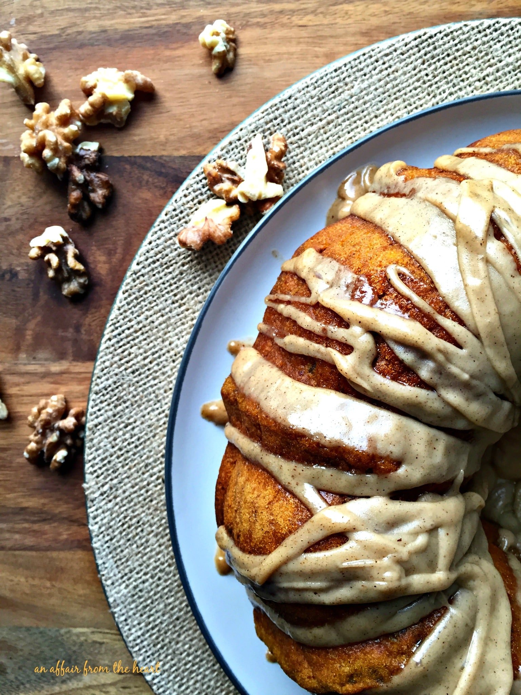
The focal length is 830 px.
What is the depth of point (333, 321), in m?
0.272
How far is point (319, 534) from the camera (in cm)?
26.6
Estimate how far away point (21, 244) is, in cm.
37.7
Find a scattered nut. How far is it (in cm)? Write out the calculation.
Location: (252, 176)
Edge pixels: (215, 194), (287, 151)
Apparent size = sqrt((287 - 215)^2 + (194 - 151)^2) = 84 px
True size ≈ 3.5 cm
Distance from the camera = focal length * true size / apparent size = 830 * 3.5 / 84 = 34.6 cm
